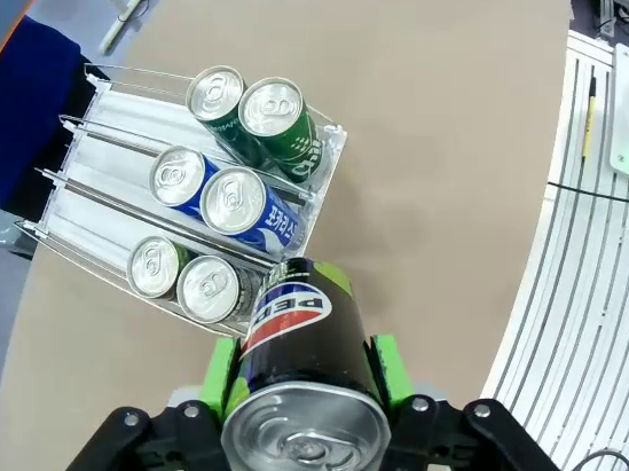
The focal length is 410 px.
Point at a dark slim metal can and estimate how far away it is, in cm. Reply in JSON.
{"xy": [307, 425], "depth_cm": 11.2}
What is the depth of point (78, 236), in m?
0.488
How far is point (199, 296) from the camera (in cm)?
30.7
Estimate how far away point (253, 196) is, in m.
0.298
